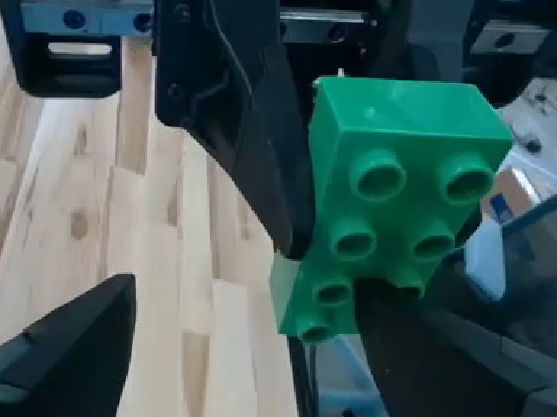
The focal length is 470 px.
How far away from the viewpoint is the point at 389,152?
0.091m

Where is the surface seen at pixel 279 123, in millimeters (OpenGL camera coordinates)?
(0, 19, -108)

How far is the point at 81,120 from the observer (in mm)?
542

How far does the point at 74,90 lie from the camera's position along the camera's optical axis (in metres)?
0.153

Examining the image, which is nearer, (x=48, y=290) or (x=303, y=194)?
(x=303, y=194)

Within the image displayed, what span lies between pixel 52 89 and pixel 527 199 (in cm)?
310.6

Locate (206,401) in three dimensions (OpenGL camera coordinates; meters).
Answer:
(-0.067, -0.181, -0.431)

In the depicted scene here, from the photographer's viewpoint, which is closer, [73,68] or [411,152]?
[411,152]

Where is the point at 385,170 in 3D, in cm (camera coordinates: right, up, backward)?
(2.0, 0.7, -9.2)

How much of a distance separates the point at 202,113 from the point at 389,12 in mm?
63

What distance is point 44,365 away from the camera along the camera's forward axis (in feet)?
0.194

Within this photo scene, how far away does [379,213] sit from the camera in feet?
0.323

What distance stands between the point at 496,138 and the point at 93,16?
0.110 m

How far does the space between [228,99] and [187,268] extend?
0.400 meters

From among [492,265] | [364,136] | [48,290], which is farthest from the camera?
[492,265]

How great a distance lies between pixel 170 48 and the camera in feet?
0.414

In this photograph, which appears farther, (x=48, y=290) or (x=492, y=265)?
(x=492, y=265)

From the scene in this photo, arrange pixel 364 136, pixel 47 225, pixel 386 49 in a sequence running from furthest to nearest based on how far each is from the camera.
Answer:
pixel 47 225
pixel 386 49
pixel 364 136

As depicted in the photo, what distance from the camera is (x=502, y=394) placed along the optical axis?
67mm

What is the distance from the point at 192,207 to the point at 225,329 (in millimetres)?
158

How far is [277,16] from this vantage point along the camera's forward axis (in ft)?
0.384

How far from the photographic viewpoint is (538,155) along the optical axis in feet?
15.162
